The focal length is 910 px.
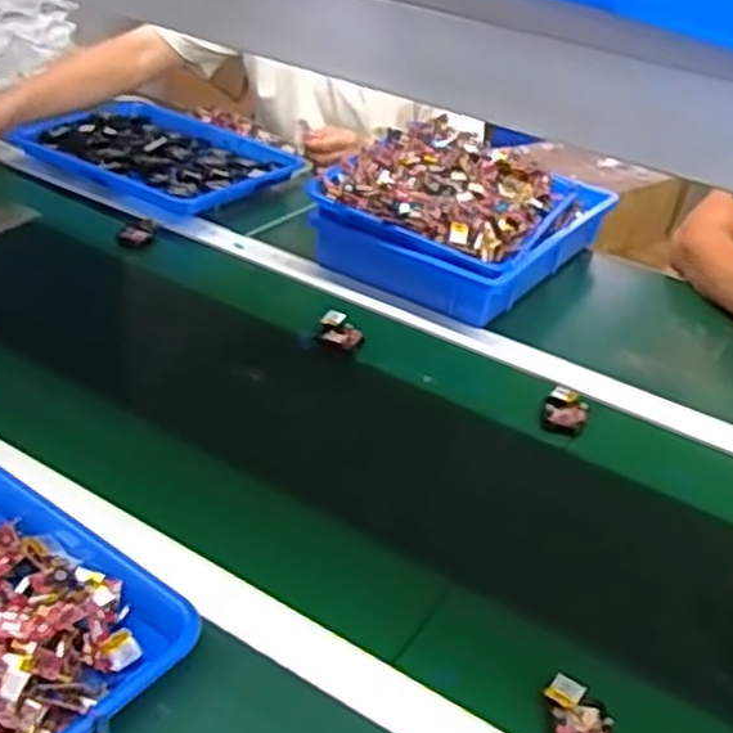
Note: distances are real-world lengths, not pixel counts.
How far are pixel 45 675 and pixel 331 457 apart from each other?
2.868 feet

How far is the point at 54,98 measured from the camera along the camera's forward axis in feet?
4.048

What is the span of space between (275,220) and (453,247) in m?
0.316

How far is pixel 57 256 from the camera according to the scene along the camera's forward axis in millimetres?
1488

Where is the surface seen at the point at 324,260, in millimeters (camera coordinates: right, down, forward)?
(-46, -116, 1007)

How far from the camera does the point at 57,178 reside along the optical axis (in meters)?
1.148

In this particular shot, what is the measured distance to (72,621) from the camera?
0.549 m

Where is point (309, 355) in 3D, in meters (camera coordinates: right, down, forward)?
(-0.084, -0.016, 1.336)

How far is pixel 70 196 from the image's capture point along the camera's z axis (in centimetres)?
116.5

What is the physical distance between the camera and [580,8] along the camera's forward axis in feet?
1.139

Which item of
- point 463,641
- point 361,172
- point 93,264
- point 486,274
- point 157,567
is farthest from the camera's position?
point 93,264

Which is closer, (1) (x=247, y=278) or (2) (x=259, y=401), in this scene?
(1) (x=247, y=278)

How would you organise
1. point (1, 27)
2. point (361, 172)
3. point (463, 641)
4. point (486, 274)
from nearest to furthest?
1. point (463, 641)
2. point (486, 274)
3. point (361, 172)
4. point (1, 27)

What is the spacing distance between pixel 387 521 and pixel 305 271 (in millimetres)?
517

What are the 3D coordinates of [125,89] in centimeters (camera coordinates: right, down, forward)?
(-33.7, -38.7, 128.9)

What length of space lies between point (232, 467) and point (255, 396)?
11.1cm

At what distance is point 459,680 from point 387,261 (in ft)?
1.632

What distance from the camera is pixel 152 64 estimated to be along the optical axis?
1.310m

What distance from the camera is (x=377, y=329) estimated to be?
1036 mm

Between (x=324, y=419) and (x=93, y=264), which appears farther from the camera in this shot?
(x=93, y=264)

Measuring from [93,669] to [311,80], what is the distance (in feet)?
3.286

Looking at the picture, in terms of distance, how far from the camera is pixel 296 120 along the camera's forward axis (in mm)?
1372

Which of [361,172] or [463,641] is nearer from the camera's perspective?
[463,641]
